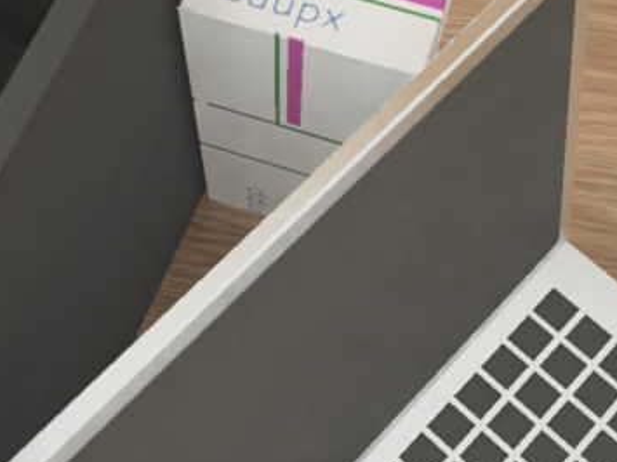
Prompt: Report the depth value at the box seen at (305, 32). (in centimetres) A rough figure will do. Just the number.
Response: 34

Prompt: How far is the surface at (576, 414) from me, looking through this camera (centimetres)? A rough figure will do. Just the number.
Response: 45

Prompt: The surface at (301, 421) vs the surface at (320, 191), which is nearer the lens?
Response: surface at (320, 191)

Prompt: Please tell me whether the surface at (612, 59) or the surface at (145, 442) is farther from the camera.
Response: surface at (612, 59)

